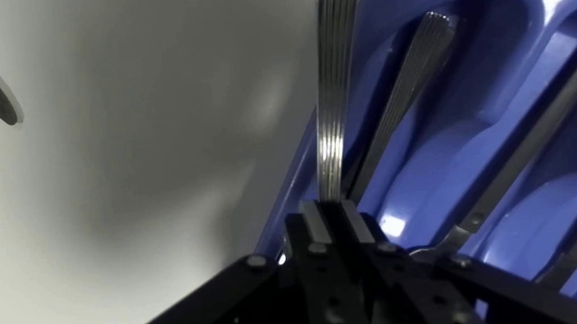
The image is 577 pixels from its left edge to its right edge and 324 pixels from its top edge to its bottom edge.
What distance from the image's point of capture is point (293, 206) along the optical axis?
0.233 m

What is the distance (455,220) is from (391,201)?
0.132 ft

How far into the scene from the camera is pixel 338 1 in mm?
148

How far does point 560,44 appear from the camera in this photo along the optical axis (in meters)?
0.237

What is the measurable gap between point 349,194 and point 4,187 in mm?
242

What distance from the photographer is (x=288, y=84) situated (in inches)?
9.95

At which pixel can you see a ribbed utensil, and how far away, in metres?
(406,92), 0.238 metres

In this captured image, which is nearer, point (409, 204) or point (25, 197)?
point (409, 204)

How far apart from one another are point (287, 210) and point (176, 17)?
126 millimetres

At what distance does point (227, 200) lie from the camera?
28.3cm

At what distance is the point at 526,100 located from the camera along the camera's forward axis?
0.248 m

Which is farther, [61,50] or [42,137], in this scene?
[42,137]

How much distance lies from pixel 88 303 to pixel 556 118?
34.2cm

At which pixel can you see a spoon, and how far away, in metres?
[334,77], 0.157 metres

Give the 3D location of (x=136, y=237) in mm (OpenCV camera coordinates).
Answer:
(-110, 55, 299)

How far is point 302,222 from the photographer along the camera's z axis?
15.1cm

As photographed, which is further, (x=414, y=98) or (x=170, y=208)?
(x=170, y=208)

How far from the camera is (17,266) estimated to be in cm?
31.7

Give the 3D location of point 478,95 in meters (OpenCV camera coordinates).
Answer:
(0.087, -0.030, 0.211)
